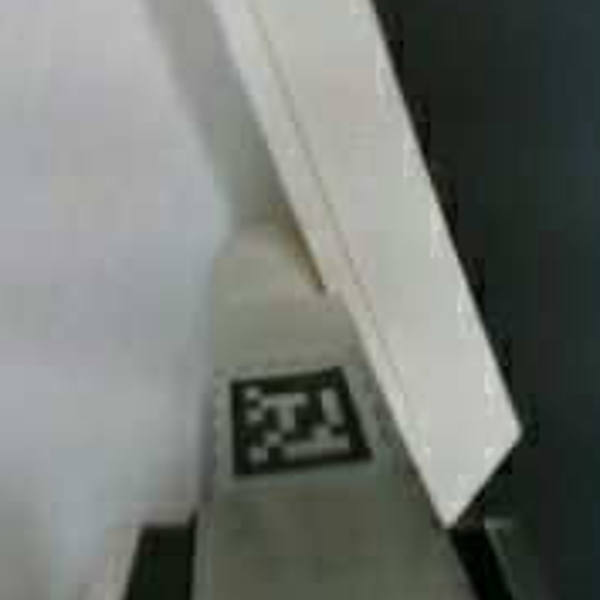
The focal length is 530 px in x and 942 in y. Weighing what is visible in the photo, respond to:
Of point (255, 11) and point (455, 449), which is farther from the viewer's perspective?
point (455, 449)

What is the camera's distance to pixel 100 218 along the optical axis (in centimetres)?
14.2

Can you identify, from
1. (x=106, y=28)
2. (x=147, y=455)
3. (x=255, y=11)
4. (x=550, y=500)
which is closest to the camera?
(x=255, y=11)

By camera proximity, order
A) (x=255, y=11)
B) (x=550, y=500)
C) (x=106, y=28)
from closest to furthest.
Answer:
(x=255, y=11), (x=106, y=28), (x=550, y=500)

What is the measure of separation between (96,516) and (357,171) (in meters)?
0.098

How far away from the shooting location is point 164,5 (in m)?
0.134

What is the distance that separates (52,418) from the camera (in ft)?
0.495

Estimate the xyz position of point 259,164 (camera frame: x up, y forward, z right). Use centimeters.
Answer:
(2.1, 14.5, -1.1)

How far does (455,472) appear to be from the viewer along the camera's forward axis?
0.141m

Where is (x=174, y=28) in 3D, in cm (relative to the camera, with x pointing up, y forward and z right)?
(3.9, 13.5, -3.2)

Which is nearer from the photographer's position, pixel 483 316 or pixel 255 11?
pixel 255 11

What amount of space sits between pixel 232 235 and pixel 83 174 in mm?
41

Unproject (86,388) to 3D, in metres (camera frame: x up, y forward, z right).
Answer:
(-0.014, 0.151, -0.061)

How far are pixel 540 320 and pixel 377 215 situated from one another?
71mm

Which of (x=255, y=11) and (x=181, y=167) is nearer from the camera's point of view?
(x=255, y=11)

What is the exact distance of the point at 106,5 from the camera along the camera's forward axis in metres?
0.132

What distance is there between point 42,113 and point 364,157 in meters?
0.083

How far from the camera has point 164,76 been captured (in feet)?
0.451

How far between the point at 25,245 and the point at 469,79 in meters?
0.124

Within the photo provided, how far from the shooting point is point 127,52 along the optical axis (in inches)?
5.32

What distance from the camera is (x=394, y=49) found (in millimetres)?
146

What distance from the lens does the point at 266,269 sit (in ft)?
0.430

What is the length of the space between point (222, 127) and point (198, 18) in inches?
0.66
